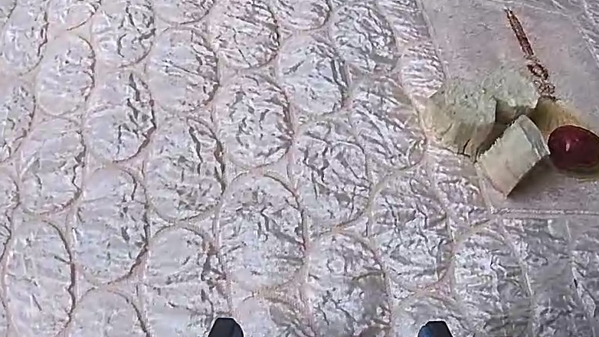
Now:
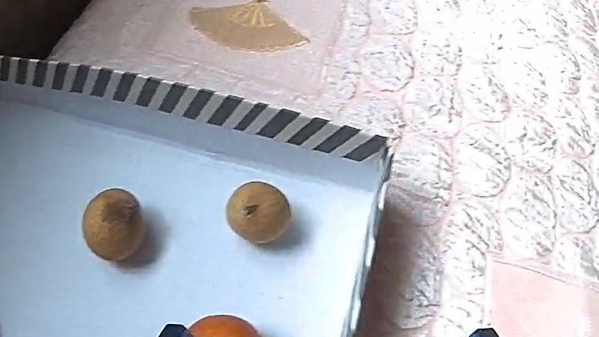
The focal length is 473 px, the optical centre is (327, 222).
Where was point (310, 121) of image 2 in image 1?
out of view
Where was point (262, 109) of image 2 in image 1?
out of view
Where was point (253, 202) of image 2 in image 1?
out of view
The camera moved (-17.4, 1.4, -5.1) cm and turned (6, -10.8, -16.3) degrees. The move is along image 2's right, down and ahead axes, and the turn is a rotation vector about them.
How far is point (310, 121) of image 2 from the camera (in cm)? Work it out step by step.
Match in image 1: out of view, so can't triangulate
Depth ≈ 17.8 cm
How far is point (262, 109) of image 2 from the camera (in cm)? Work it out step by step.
Match in image 1: out of view, so can't triangulate
Depth ≈ 17.9 cm
